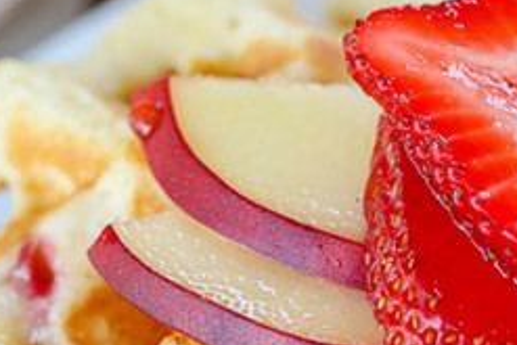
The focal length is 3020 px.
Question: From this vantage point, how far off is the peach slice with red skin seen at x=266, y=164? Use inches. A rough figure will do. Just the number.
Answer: 13

